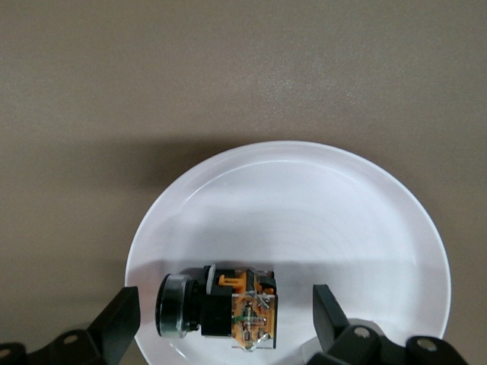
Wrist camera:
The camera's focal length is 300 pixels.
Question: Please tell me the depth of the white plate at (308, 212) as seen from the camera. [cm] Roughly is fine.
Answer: Roughly 17 centimeters.

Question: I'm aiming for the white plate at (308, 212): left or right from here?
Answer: Right.

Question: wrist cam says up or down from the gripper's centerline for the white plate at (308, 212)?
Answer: Up.

